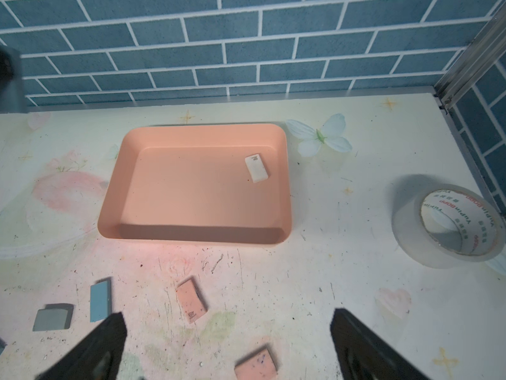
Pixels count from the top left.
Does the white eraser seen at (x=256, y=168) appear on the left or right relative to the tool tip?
I'd say right.
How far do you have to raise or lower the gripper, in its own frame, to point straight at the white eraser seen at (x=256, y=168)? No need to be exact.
Shift 4 centimeters down.
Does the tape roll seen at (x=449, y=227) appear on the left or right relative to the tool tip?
I'd say right.
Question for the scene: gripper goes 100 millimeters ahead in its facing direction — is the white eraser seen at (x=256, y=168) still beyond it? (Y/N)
Y
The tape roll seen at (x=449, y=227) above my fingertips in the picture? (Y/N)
Y.
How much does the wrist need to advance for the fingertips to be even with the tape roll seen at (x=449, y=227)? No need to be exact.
About 19 centimeters along the axis.
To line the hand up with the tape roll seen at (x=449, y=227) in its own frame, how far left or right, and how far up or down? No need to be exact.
Move 31 centimeters right and 8 centimeters down.
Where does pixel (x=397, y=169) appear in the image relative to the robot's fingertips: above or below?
Pixel (x=397, y=169) appears above the robot's fingertips in the image.
